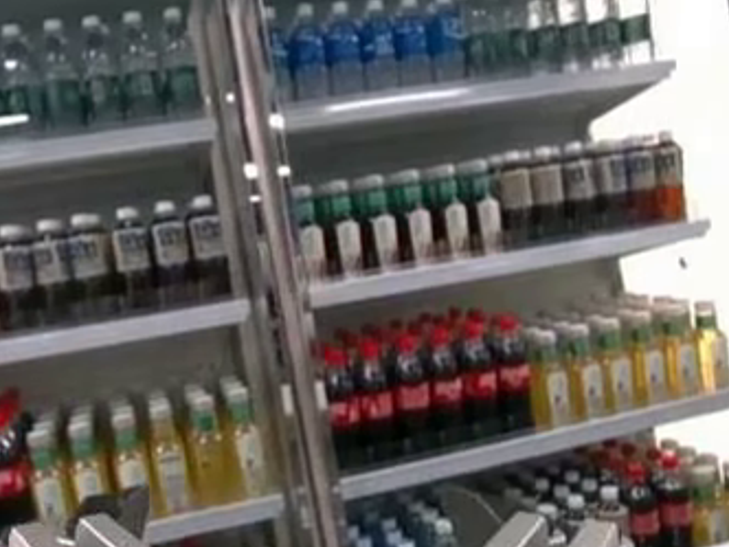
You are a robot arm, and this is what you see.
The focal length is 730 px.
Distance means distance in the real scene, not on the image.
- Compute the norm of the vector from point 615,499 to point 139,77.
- Estimated: 122 cm.
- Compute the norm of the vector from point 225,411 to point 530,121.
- Estimated: 104 cm.
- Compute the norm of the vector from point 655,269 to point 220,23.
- Estimated: 129 cm.
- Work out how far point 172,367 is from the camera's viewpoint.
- Around 154 cm.
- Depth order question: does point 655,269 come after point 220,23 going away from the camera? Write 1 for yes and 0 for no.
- 1
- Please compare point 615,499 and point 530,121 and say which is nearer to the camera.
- Looks like point 615,499.
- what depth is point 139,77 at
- Roughly 130 cm from the viewpoint.
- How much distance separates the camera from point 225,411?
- Looks like 130 cm.
